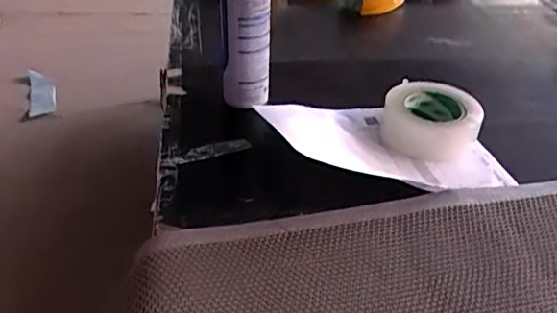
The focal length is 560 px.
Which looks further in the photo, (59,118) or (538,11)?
(59,118)

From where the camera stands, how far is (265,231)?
58.9cm

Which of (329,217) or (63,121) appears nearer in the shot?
(329,217)

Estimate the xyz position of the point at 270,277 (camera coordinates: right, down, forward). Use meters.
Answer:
(-0.008, 0.118, 0.543)

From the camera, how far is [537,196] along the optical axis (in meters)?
0.67

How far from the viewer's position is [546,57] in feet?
3.25

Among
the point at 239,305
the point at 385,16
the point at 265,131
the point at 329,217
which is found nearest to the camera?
the point at 239,305

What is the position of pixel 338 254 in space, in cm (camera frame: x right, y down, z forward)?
(6.1, 10.1, 57.5)

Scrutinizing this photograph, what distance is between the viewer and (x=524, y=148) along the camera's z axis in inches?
30.08

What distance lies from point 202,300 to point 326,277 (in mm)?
122

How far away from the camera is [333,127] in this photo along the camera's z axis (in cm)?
73.5

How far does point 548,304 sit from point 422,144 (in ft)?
0.85

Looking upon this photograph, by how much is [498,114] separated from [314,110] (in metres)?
0.27

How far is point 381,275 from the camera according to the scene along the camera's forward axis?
0.56 metres

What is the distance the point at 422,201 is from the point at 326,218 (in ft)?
0.38

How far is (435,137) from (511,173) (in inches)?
4.17

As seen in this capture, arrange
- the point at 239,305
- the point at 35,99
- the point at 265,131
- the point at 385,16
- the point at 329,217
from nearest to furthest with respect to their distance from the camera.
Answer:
1. the point at 239,305
2. the point at 329,217
3. the point at 265,131
4. the point at 385,16
5. the point at 35,99

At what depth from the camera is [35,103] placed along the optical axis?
84.02 inches

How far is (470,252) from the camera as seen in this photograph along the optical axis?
587 millimetres

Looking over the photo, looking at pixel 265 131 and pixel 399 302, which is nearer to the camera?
pixel 399 302

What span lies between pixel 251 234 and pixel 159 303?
117 millimetres

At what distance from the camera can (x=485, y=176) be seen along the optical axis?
27.05 inches

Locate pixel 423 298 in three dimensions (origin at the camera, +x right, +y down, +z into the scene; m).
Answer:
(0.139, 0.136, 0.537)
